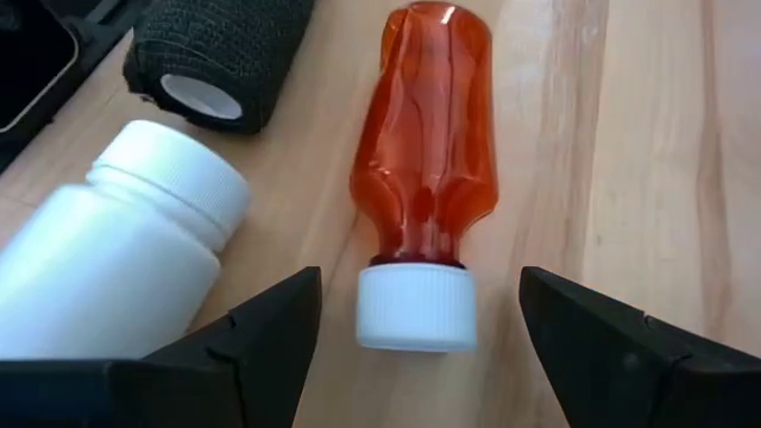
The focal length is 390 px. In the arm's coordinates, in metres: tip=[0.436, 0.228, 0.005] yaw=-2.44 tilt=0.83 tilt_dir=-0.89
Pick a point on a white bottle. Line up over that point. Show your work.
White bottle: at (113, 257)
Where the gripper would land: (419, 280)
Gap right in the image ≈ -0.069 m
Gap up in the image ≈ -0.004 m
Image right, in the arm's axes = (cos(yaw), sin(yaw)) = (cos(-2.44), sin(-2.44)) = (-0.764, -0.645)
Image up, in the arm's axes = (-sin(yaw), cos(yaw)) = (0.645, -0.764)
Move = gap right · image right + gap up · image up = -0.069 · (-0.764, -0.645) + (-0.004) · (0.645, -0.764) = (0.050, 0.048) m
Goal = tip + move = (0.436, 0.228) + (0.050, 0.048) = (0.486, 0.276) m
Length of the move = √(0.050² + 0.048²) = 0.069 m
Lined up already (within 0.02 m)? 0.069 ≥ 0.02, so no
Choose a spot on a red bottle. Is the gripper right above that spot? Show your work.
Red bottle: at (425, 178)
Where the gripper would land: (419, 280)
Gap right in the image ≈ 0.000 m
Gap up in the image ≈ 0.021 m
Image right, in the arm's axes = (cos(yaw), sin(yaw)) = (cos(-2.44), sin(-2.44)) = (-0.764, -0.645)
Image up, in the arm's axes = (-sin(yaw), cos(yaw)) = (0.645, -0.764)
Move = gap right · image right + gap up · image up = 0.000 · (-0.764, -0.645) + 0.021 · (0.645, -0.764) = (0.014, -0.016) m
Goal = tip + move = (0.436, 0.228) + (0.014, -0.016) = (0.450, 0.212) m
Length of the move = √(0.014² + (-0.016)²) = 0.021 m
Lined up (within 0.02 m)? 0.021 ≥ 0.02, so no
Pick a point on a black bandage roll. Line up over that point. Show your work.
Black bandage roll: at (220, 54)
Where the gripper would land: (419, 280)
Gap right in the image ≈ -0.059 m
Gap up in the image ≈ 0.059 m
Image right, in the arm's axes = (cos(yaw), sin(yaw)) = (cos(-2.44), sin(-2.44)) = (-0.764, -0.645)
Image up, in the arm's axes = (-sin(yaw), cos(yaw)) = (0.645, -0.764)
Move = gap right · image right + gap up · image up = -0.059 · (-0.764, -0.645) + 0.059 · (0.645, -0.764) = (0.083, -0.007) m
Goal = tip + move = (0.436, 0.228) + (0.083, -0.007) = (0.519, 0.221) m
Length of the move = √(0.083² + (-0.007)²) = 0.083 m
Lined up already (within 0.02 m)? 0.083 ≥ 0.02, so no
